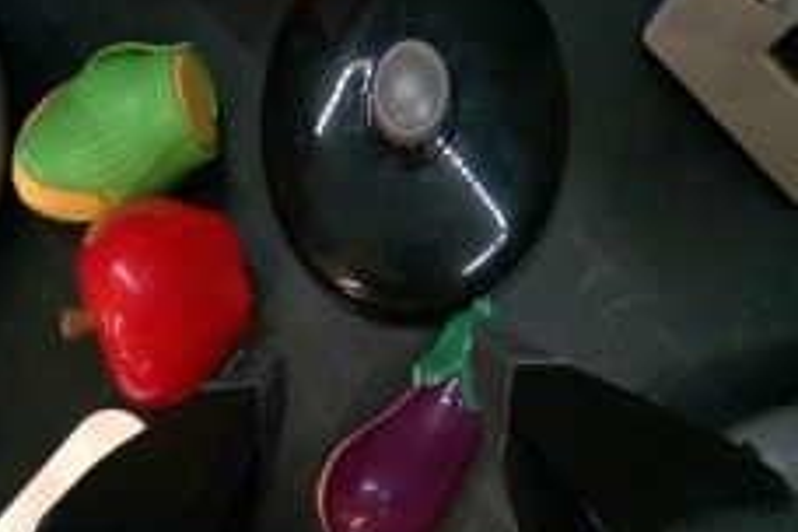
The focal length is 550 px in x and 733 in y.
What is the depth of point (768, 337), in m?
0.19
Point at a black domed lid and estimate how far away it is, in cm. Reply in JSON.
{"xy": [418, 103], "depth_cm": 18.4}
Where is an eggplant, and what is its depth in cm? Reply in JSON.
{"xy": [386, 488], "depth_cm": 17.8}
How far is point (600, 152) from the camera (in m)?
0.20
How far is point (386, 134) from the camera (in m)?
0.19
